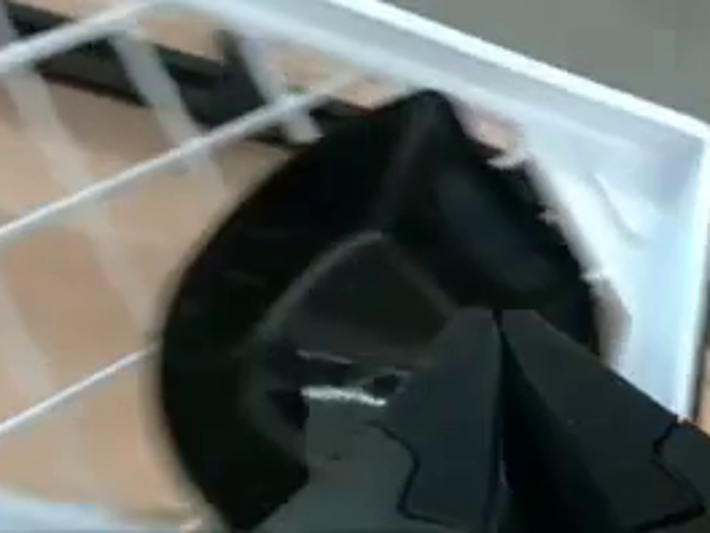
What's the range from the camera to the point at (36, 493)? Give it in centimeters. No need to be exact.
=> 32 cm
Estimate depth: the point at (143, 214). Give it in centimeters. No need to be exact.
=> 34 cm
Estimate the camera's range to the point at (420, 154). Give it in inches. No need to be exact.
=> 7 in
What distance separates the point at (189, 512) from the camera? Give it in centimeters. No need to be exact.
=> 32 cm
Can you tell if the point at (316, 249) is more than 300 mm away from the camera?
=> no
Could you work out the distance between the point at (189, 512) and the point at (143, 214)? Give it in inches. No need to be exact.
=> 4 in
